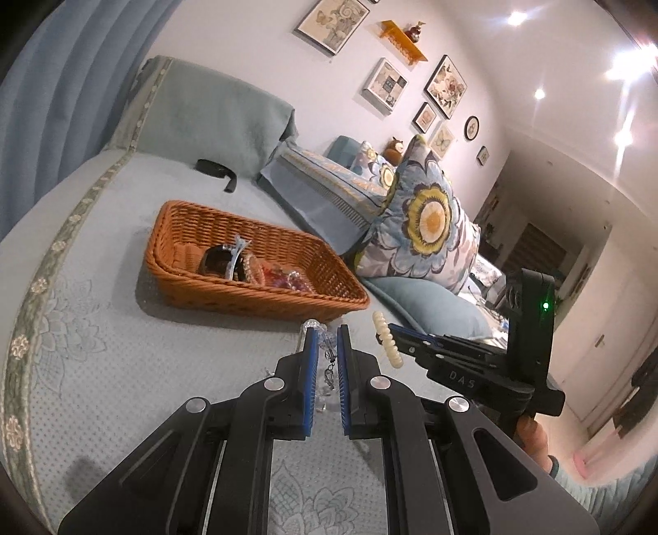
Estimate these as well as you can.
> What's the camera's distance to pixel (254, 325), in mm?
290
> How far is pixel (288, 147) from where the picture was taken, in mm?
1124
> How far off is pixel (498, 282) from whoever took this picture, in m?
2.094
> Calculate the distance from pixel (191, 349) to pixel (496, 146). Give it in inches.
143.8
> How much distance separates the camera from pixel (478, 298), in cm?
175.5
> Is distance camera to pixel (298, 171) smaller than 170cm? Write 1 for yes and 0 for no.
1
